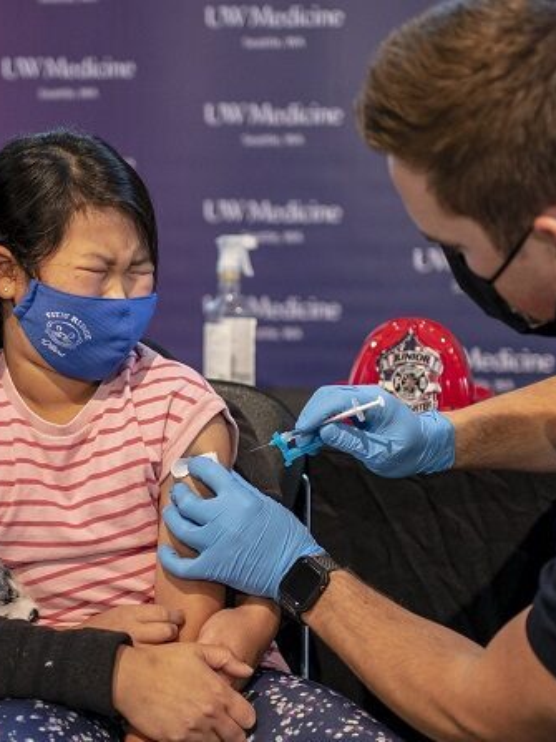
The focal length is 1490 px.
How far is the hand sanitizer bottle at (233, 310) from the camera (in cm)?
298.4
